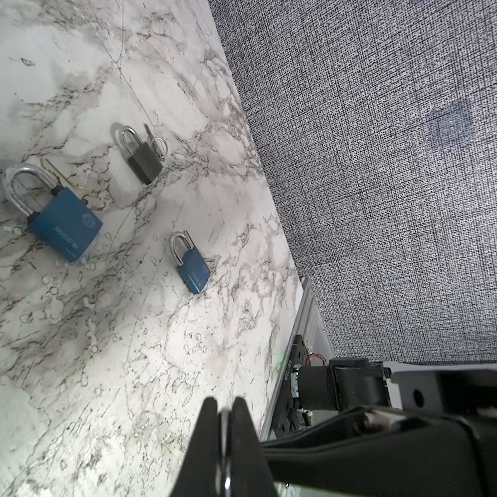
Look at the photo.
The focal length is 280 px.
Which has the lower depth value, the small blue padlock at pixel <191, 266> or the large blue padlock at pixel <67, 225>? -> large blue padlock
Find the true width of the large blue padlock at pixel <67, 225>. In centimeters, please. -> 3.4
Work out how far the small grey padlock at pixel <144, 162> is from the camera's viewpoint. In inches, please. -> 10.6
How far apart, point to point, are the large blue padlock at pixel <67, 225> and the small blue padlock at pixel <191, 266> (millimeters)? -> 131
